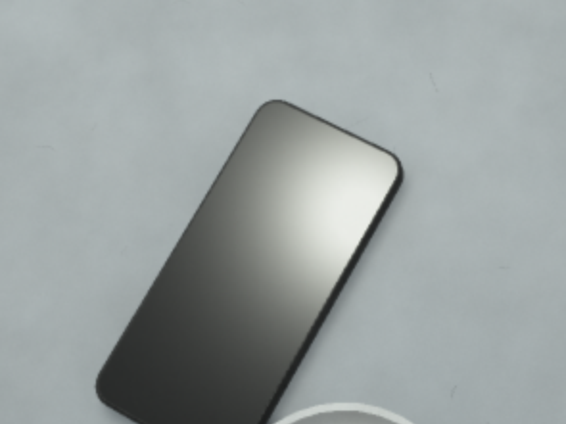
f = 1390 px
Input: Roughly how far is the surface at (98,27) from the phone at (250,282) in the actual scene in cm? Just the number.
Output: 14.7
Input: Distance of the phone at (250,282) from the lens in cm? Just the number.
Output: 58.3
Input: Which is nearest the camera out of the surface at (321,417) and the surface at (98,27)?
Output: surface at (321,417)
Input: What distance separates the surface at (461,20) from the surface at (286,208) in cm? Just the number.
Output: 11.5
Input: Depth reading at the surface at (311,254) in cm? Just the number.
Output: 58.1
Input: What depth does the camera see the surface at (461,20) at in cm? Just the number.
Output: 60.7
